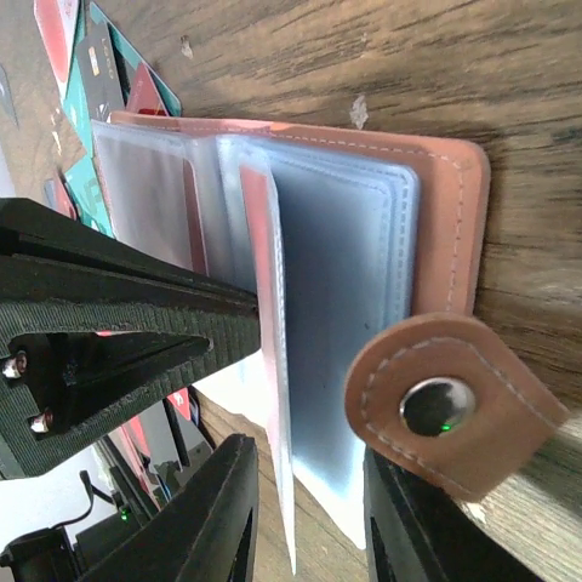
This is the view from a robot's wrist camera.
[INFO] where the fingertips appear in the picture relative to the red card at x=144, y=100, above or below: below
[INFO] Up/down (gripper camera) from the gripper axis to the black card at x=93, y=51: up
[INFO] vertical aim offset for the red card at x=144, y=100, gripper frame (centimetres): 6.2 up
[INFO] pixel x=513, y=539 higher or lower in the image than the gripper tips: lower
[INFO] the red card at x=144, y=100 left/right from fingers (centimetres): 6.1 left
